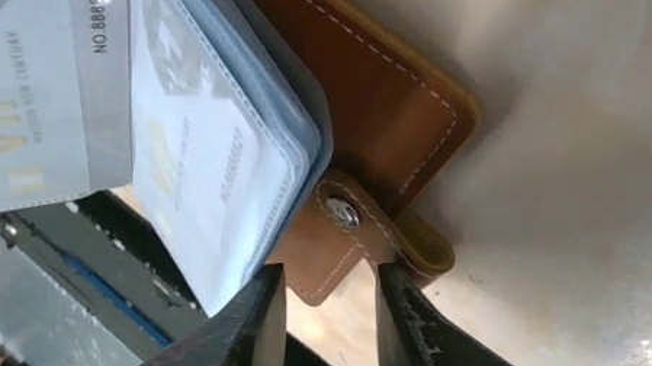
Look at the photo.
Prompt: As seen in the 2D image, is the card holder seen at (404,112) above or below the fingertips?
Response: In the 2D image, the card holder seen at (404,112) is above the fingertips.

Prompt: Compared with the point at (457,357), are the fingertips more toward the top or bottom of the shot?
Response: The fingertips are nearer the top of the shot than the point at (457,357).

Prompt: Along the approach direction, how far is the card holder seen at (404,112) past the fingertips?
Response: 0.7 cm in the pointing direction.

